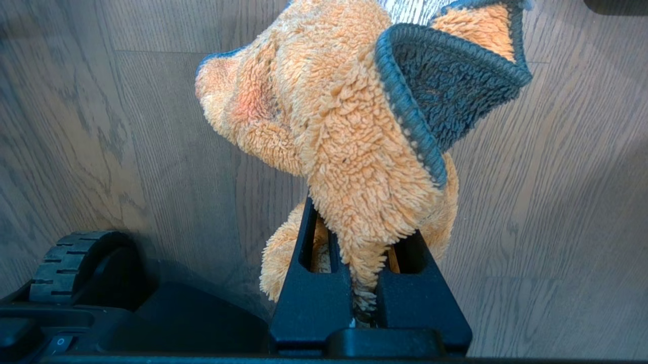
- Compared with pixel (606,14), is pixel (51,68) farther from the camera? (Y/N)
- Y
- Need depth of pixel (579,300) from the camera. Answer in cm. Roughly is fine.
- 48 cm
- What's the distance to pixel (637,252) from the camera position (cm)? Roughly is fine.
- 44 cm
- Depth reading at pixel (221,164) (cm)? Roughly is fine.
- 43 cm
